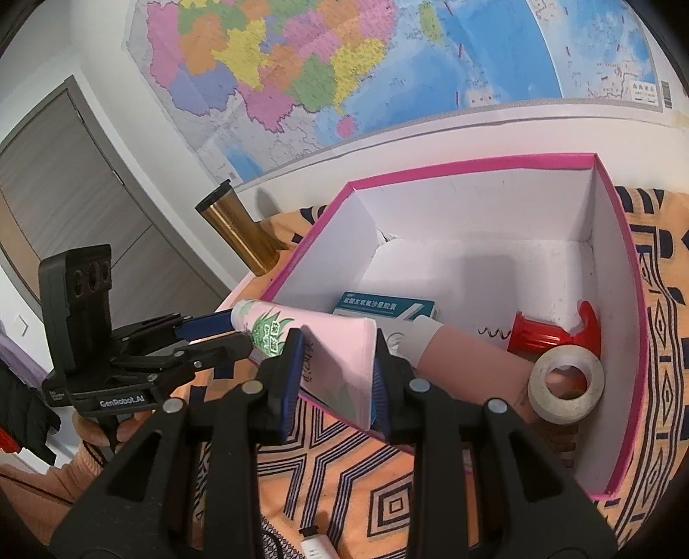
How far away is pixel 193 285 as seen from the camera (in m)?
1.274

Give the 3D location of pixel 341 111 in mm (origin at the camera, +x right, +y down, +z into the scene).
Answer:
(8, -204, 295)

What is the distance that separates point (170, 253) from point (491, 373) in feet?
4.624

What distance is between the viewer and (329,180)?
1.367 ft

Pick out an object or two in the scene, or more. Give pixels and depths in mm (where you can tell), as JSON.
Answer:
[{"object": "blue-and-white carton", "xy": [383, 305], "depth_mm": 265}, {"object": "tape roll", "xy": [566, 383]}, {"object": "box", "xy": [474, 166], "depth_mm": 207}, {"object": "small white tube", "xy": [317, 544]}]

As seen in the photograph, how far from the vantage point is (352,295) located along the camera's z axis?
11.80 inches

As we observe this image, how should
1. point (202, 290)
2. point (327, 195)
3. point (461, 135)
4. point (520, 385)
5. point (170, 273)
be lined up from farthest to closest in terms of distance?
point (202, 290) → point (170, 273) → point (327, 195) → point (461, 135) → point (520, 385)

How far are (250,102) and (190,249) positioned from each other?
109.9 centimetres

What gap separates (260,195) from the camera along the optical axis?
0.573 metres

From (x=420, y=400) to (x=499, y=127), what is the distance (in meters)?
0.265

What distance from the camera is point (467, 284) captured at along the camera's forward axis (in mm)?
244

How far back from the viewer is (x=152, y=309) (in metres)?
1.112

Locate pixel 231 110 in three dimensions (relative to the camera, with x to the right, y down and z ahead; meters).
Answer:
(-0.191, -0.296, 0.395)

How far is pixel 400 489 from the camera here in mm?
148

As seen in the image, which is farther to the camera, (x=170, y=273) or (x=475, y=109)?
(x=170, y=273)

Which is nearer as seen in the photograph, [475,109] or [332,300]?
[475,109]

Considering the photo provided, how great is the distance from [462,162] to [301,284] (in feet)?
0.663

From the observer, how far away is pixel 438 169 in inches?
9.21
